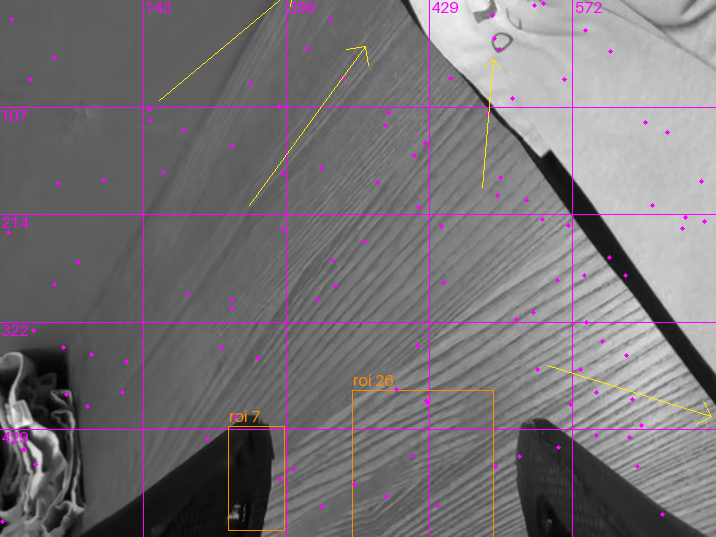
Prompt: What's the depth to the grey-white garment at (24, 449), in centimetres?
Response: It's 73.1 cm away.

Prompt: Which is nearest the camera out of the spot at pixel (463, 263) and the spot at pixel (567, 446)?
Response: The spot at pixel (567, 446), I think.

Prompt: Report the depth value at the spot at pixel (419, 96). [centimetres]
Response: Roughly 34.6 cm from the viewpoint.

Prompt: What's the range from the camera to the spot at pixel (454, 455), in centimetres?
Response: I'd say 30.9 cm.

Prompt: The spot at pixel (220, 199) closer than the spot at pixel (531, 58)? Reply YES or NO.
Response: NO.

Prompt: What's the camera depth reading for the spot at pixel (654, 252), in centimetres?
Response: Its depth is about 22.2 cm.

